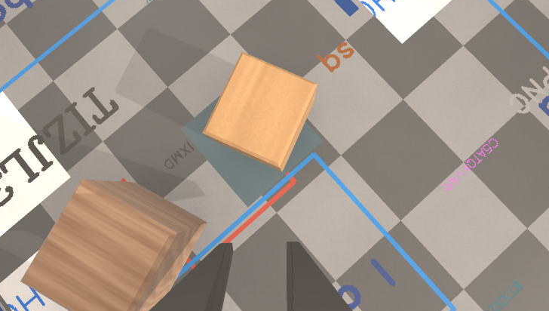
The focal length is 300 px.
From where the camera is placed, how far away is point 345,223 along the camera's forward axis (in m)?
0.12

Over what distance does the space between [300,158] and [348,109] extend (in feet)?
0.10

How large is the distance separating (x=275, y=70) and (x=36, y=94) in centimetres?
10.7

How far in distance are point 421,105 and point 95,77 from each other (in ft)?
0.46

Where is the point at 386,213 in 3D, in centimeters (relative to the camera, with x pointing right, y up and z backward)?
(4.5, -2.3, -11.9)

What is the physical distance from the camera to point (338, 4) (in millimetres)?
131

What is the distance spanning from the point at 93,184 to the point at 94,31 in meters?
0.08

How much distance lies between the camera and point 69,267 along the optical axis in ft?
0.30

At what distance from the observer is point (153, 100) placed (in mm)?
132

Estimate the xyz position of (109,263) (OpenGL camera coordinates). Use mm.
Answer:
(-48, -31, -91)

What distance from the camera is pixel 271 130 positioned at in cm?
10.2

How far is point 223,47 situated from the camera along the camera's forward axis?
0.435 ft

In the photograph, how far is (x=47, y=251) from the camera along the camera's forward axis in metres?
0.09

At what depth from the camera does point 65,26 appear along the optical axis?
13.9 cm

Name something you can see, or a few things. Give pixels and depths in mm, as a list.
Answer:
- block [113, 254]: 91 mm
